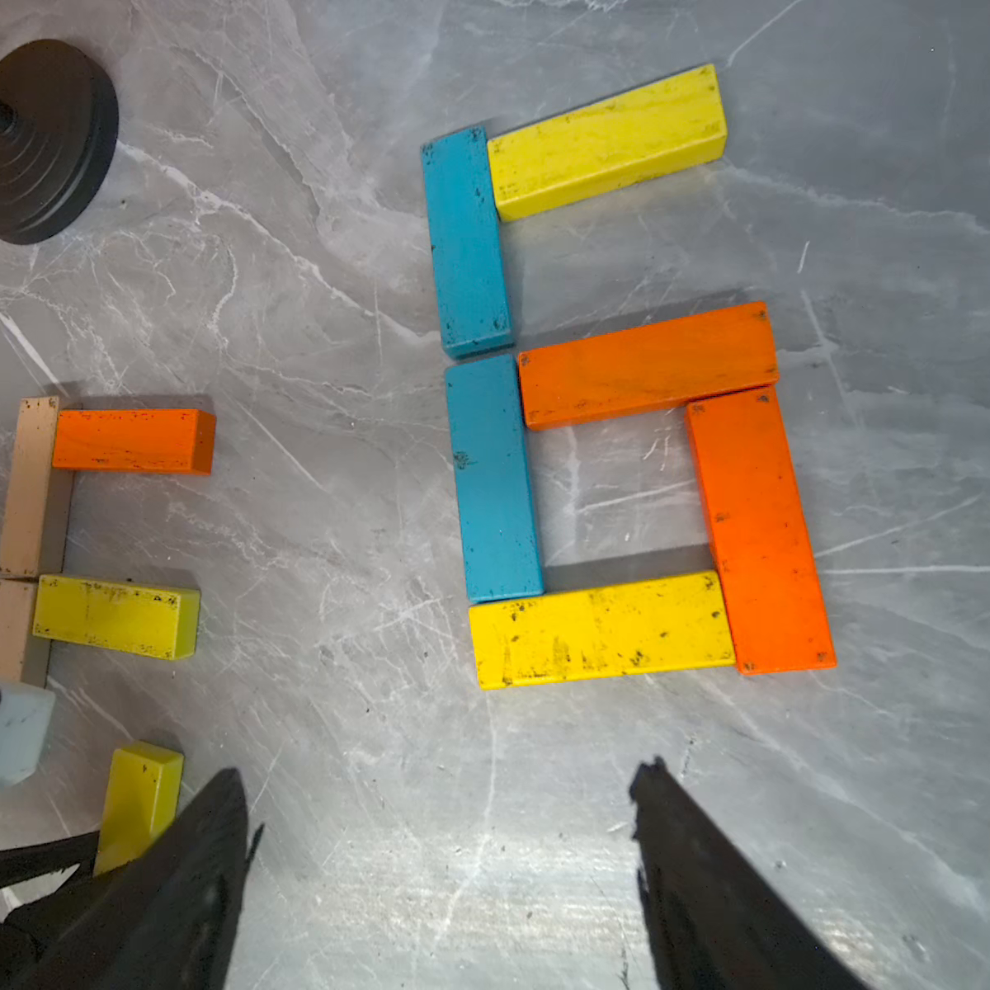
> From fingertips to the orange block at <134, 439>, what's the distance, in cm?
about 25.1 centimeters
